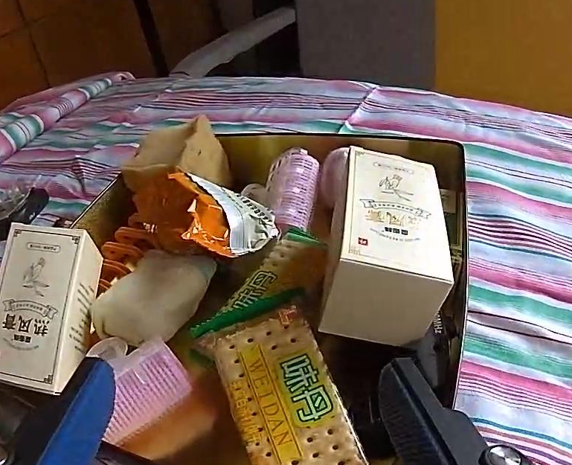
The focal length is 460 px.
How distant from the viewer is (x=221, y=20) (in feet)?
5.218

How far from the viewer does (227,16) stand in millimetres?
1590

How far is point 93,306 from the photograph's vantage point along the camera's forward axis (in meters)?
0.264

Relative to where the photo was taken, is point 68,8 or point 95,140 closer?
point 95,140

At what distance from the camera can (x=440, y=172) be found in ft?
1.108

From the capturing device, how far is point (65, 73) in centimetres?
109.7

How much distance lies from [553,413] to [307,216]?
208 mm

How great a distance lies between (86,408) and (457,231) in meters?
0.237

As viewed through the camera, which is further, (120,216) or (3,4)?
(3,4)

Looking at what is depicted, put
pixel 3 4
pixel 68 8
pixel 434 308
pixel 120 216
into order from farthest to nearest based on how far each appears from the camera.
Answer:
pixel 68 8 → pixel 3 4 → pixel 120 216 → pixel 434 308

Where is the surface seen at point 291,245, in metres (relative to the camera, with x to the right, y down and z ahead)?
(0.004, 0.009, 0.290)

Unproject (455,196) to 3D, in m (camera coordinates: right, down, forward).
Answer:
(0.119, -0.026, 0.305)

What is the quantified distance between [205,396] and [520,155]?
1.155 ft

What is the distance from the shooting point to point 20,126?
64.6 centimetres

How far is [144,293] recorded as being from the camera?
0.266 meters

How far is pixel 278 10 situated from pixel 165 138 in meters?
0.905

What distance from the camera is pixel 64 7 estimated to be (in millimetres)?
1031

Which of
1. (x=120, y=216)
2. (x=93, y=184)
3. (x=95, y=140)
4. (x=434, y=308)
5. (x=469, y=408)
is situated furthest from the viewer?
(x=95, y=140)

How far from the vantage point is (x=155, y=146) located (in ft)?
1.209

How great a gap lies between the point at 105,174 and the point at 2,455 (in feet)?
1.549

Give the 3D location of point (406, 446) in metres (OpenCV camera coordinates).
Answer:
(0.027, 0.047, 0.091)

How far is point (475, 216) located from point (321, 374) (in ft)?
0.686

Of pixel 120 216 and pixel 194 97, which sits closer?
pixel 120 216
